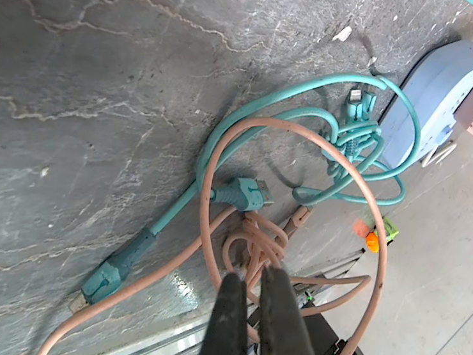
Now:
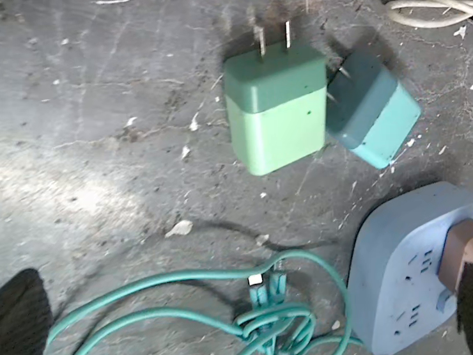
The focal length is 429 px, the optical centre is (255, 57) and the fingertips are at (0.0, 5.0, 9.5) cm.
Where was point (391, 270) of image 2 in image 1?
[444, 103]
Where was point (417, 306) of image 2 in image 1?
[431, 137]
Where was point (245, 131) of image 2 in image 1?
out of view
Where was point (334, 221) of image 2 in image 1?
[408, 57]
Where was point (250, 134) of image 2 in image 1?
out of view
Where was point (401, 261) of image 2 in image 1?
[452, 96]
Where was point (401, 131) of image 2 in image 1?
out of view
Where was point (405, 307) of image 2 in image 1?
[428, 137]
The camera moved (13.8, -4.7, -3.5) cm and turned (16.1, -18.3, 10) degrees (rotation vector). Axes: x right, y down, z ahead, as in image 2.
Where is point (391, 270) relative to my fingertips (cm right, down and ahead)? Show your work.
Same point in image 1: (444, 103)
Lens distortion: small
With the camera's turn undone = (444, 103) rotated by (-16.1, 18.3, -10) degrees = (686, 200)
Shift in x = 686 - 391 = 295 px
Pixels from centre = 686 - 255 = 431 px
Depth = (focal length · move right - pixels from centre · move ahead) / shift = (429 · 13.8 - 431 · (-3.5)) / 295 = (5920.2 - (-1508.5)) / 295 = 7428.7 / 295 = 25.2 cm
Right of the camera ≈ 8.0 cm
Down from the camera ≈ 11.8 cm
Offset = (right, down, depth) - fingertips = (8.0, 11.8, 25.2) - (0.0, 5.0, 9.5) = (8.0, 6.8, 15.7) cm
Between the fingers? no
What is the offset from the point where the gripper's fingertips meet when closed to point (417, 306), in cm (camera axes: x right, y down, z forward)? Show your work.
Same point in image 1: (431, 137)
Lens distortion: small
With the camera's turn undone = (431, 137) rotated by (-16.1, 18.3, -10) degrees = (684, 250)
Shift in x = 684 - 417 = 267 px
Pixels from centre = 684 - 255 = 429 px
Depth = (focal length · move right - pixels from centre · move ahead) / shift = (429 · 13.8 - 429 · (-3.5)) / 267 = (5920.2 - (-1501.5)) / 267 = 7421.7 / 267 = 27.8 cm
Right of the camera ≈ 10.5 cm
Down from the camera ≈ 15.1 cm
Offset = (right, down, depth) - fingertips = (10.5, 15.1, 27.8) - (0.0, 5.0, 9.5) = (10.5, 10.1, 18.3) cm
Between the fingers? no
